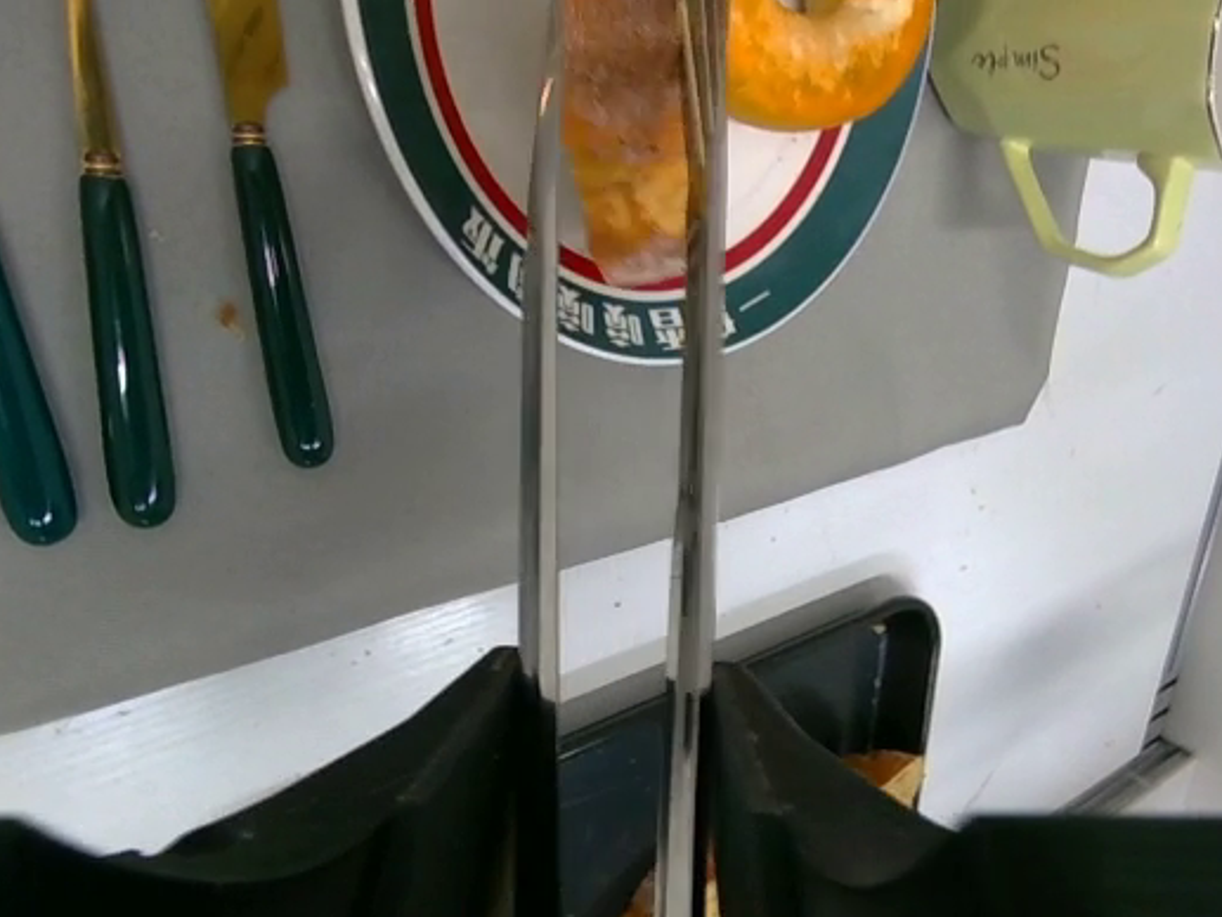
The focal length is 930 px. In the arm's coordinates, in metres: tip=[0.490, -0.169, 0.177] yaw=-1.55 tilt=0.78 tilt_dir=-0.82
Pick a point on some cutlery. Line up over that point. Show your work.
Cutlery: at (17, 431)
Spot straight below the gripper: (322, 468)
Offset right in the picture ≈ -0.069 m
Offset up in the picture ≈ 0.021 m
Picture right, in the arm's axes = (cos(yaw), sin(yaw)) = (cos(-1.55), sin(-1.55)) = (0.021, -1.000)
Picture up, in the arm's axes = (-sin(yaw), cos(yaw)) = (1.000, 0.021)
Move = offset right × picture right + offset up × picture up = -0.069 × (0.021, -1.000) + 0.021 × (1.000, 0.021) = (0.020, 0.069) m
New position = tip + move = (0.490, -0.169) + (0.020, 0.069) = (0.510, -0.100) m
Distance to move = √(0.020² + 0.069²) = 0.072 m
Lined up before the move (within 0.02 m)? 0.072 ≥ 0.02, so no
